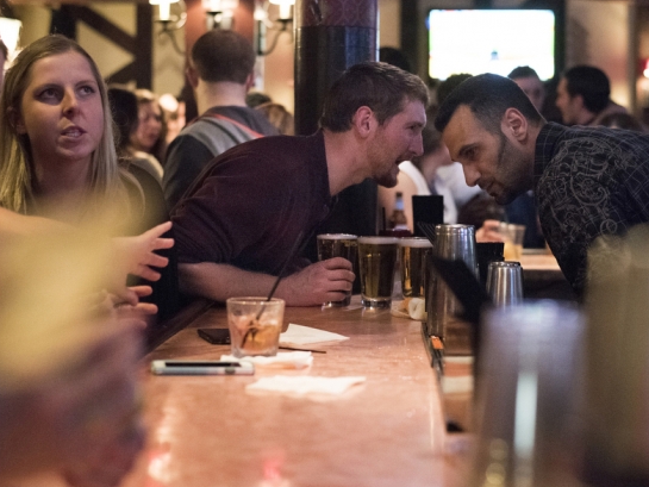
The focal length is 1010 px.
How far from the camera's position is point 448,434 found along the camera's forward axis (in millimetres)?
1135

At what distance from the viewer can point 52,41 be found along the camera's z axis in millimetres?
2200

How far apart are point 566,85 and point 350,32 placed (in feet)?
7.90

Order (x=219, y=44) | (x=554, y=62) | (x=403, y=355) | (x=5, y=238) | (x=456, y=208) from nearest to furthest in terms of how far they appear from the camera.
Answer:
(x=5, y=238) < (x=403, y=355) < (x=219, y=44) < (x=456, y=208) < (x=554, y=62)

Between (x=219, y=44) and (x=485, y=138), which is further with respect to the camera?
(x=219, y=44)

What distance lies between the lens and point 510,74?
492 centimetres

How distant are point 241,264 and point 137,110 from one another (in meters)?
2.07

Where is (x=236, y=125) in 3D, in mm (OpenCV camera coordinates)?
(-324, -434, 3713)

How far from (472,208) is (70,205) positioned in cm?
255

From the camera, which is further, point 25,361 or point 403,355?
point 403,355

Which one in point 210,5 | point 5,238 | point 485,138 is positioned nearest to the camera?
point 5,238

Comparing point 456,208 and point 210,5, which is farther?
point 210,5

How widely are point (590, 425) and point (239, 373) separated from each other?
77cm

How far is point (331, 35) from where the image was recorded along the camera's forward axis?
3330mm

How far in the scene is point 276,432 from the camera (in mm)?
1183

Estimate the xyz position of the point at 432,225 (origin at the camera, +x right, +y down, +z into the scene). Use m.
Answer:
(0.25, -0.04, 2.37)

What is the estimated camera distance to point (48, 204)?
87.1 inches

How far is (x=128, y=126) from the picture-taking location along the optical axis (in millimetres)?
4261

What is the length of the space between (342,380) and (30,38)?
8.08m

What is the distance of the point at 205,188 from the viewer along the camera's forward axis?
2.61 m

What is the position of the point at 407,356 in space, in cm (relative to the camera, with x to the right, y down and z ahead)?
(14, 19, 172)

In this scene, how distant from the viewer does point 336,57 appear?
11.0 ft

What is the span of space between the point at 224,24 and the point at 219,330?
5.94m
